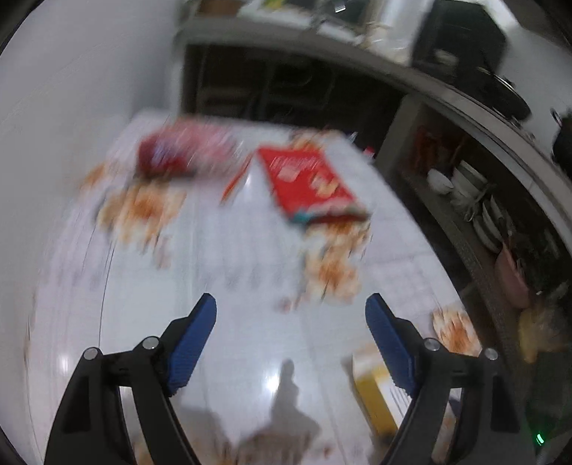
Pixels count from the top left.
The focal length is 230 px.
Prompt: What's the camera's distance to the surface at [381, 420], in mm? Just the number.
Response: 134

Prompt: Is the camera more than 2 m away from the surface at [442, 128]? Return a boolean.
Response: false

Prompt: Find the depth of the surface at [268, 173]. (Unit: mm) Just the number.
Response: 359

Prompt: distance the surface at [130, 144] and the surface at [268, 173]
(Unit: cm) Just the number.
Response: 27.2

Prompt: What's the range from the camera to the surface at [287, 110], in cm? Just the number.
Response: 119.1

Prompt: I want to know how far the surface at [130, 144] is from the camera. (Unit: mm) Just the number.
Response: 332

